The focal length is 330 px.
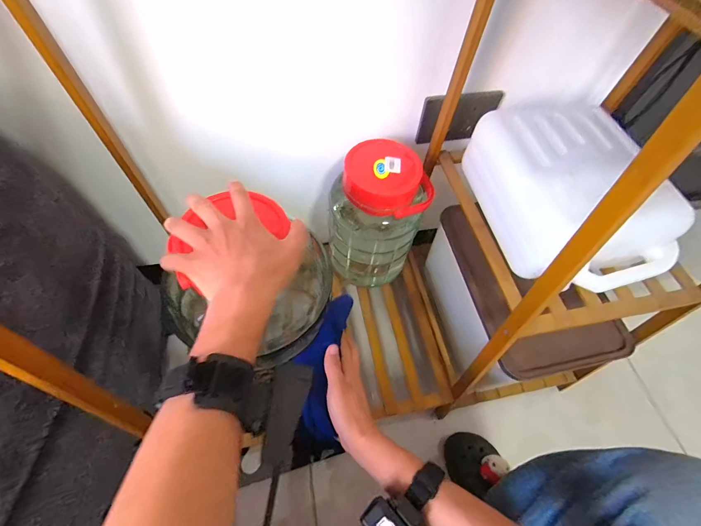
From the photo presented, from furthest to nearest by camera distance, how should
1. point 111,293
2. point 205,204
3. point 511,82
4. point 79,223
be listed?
point 511,82 → point 111,293 → point 79,223 → point 205,204

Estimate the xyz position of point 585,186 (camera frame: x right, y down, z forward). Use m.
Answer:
(0.281, -0.091, 0.392)

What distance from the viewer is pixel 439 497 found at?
34.7cm

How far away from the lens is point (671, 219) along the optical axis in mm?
394

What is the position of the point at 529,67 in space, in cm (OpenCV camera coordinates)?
(29.3, -32.0, 53.8)

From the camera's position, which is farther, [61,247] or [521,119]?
[521,119]

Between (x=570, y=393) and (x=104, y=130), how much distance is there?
1011mm

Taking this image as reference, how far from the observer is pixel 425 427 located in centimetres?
77.1

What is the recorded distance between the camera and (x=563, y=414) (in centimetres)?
75.8

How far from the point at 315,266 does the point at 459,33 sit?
1.251 feet

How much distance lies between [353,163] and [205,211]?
0.250 m

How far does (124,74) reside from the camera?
41.8 centimetres

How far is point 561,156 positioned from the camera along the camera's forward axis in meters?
0.417

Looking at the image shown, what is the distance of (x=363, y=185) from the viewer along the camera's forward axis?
502 millimetres

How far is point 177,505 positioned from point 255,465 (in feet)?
1.844

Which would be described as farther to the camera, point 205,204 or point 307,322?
point 307,322

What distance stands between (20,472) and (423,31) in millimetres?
702

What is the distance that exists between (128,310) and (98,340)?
3.82 inches

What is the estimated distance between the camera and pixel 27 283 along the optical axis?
0.354 metres

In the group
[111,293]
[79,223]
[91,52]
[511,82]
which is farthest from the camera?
[511,82]

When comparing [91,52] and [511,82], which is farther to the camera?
[511,82]

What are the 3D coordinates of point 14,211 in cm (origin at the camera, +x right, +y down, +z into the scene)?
(-36.4, -5.6, 35.6)

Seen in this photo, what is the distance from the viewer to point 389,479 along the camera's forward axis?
0.370m
